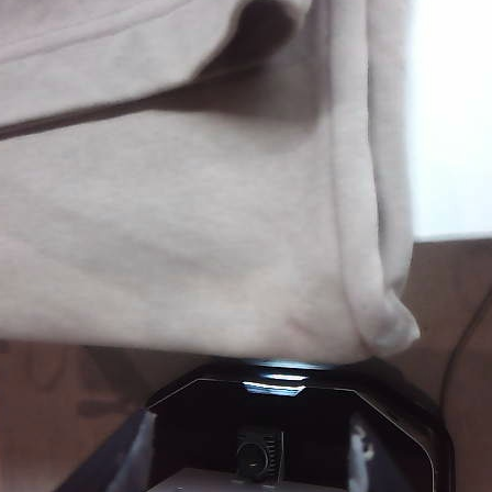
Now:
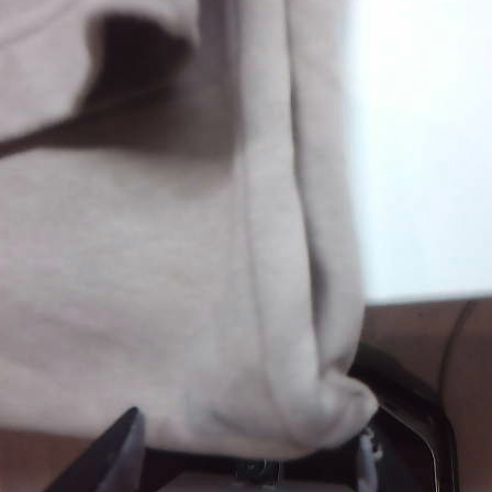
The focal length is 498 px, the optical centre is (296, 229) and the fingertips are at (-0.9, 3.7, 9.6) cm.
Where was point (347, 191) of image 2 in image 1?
[405, 149]
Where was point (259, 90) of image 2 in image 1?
[345, 66]
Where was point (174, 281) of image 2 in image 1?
[257, 217]
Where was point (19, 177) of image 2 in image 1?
[129, 132]
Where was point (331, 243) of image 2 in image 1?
[390, 188]
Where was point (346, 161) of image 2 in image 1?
[405, 126]
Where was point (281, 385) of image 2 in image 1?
[356, 286]
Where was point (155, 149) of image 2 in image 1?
[245, 114]
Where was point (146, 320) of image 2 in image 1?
[230, 248]
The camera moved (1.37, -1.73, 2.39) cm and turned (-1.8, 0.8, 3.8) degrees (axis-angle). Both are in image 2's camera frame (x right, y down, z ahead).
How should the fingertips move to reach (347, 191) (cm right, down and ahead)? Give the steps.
In image 1: (405, 149)
Lens distortion: small
Without the rotation = (405, 149) rotated by (1.8, -0.8, -3.8) degrees = (392, 126)
Parallax in y = 126 - 191 = -65 px
Pixels from centre = 126 - 229 = -103 px
Depth = (focal length * move down - pixels from centre * move ahead) / parallax = (498 * (-1.73) - (-103) * 2.39) / (-65) = (-861.54 - (-246.17)) / (-65) = -615.37 / (-65) = 9.5 cm
Right of the camera = (x - centre x) * depth / focal length = (347 - 296) * 9.5 / 498 = 1.0 cm
Down from the camera = (y - centre y) * depth / focal length = (191 - 229) * 9.5 / 498 = -0.7 cm
From the fingertips = (right, down, depth) - fingertips = (1.0, -0.7, 9.5) - (-0.9, 3.7, 9.6) = (1.9, -4.4, -0.1) cm
Is that point where the fingertips would close? no
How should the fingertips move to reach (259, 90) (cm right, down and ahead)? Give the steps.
In image 1: (345, 66)
Lens distortion: small
Without the rotation = (345, 66) rotated by (1.8, -0.8, -3.8) degrees = (327, 46)
Parallax in x = 327 - 259 = 68 px
Pixels from centre = 327 - 296 = 31 px
Depth = (focal length * move right - pixels from centre * move ahead) / parallax = (498 * 1.37 - 31 * 2.39) / 68 = (682.26 - 74.09) / 68 = 608.17 / 68 = 8.9 cm
Right of the camera = (x - centre x) * depth / focal length = (259 - 296) * 8.9 / 498 = -0.7 cm
Down from the camera = (y - centre y) * depth / focal length = (90 - 229) * 8.9 / 498 = -2.5 cm
From the fingertips = (right, down, depth) - fingertips = (-0.7, -2.5, 8.9) - (-0.9, 3.7, 9.6) = (0.2, -6.2, -0.7) cm
Is that point where the fingertips would close? no
